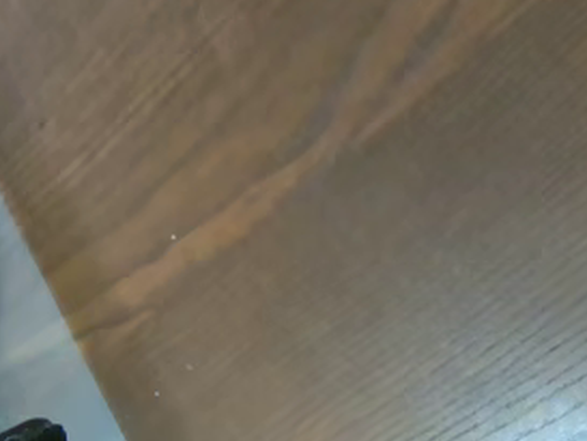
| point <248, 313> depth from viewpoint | 351mm |
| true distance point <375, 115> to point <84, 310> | 192mm |
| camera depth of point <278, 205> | 336mm |
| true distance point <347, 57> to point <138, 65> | 108mm |
